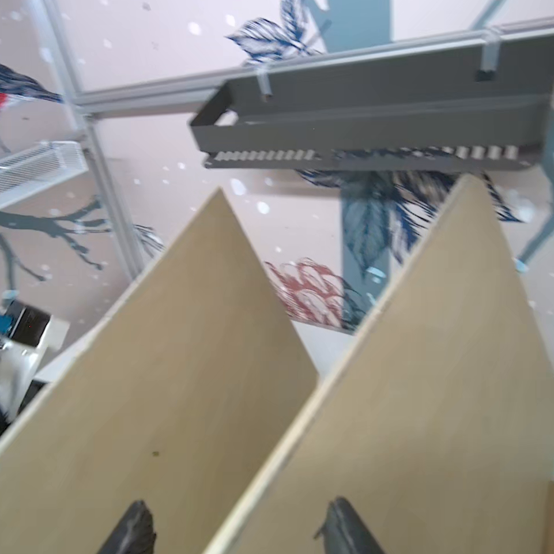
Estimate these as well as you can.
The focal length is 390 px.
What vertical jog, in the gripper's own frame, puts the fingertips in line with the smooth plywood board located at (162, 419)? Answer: Down by 12.1 centimeters
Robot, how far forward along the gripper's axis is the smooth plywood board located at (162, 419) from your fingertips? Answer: 16.1 centimeters
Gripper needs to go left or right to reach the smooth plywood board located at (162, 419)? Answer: Left
